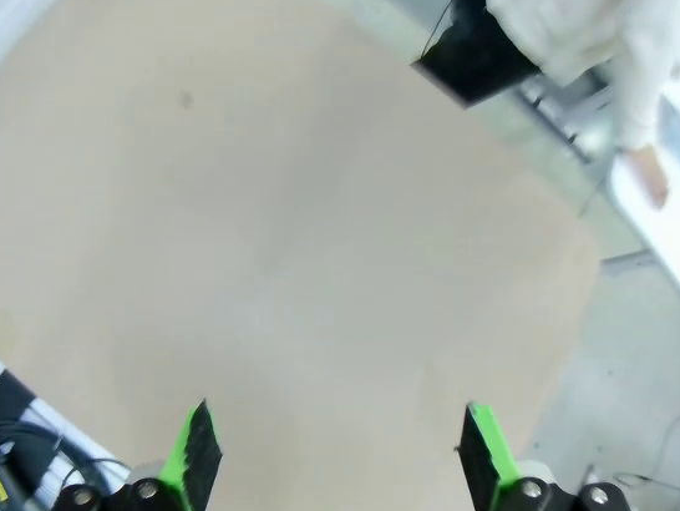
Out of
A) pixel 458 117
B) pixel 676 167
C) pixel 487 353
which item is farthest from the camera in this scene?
pixel 676 167

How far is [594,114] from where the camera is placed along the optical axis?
6.183 feet

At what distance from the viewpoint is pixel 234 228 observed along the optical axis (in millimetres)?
466

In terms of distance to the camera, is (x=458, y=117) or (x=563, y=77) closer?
(x=458, y=117)

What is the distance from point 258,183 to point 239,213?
1.56 inches

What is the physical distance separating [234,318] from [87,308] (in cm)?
15.5

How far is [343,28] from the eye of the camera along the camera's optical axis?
21.71 inches

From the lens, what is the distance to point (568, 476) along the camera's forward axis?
1.533m

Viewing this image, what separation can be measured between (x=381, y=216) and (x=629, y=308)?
5.981 feet

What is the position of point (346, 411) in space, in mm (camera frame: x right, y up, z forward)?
(8, -169, 468)

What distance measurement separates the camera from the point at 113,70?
0.452 meters

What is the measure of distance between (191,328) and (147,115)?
0.790 ft

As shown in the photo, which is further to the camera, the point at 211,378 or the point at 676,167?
the point at 676,167

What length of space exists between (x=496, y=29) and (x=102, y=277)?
817 millimetres

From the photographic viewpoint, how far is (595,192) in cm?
190.0

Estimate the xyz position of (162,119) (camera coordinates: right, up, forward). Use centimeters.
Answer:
(-19.6, 15.4, 46.1)

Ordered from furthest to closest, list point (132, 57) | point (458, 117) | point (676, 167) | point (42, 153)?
point (676, 167) → point (458, 117) → point (132, 57) → point (42, 153)

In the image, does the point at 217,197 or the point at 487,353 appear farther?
the point at 487,353

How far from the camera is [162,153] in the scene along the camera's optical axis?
1.494 feet

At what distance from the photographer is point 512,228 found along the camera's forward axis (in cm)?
57.4

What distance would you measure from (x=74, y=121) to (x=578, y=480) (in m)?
2.034

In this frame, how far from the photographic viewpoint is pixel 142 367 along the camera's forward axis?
414mm

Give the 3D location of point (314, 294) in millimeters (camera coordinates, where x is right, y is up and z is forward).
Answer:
(-27, -42, 480)
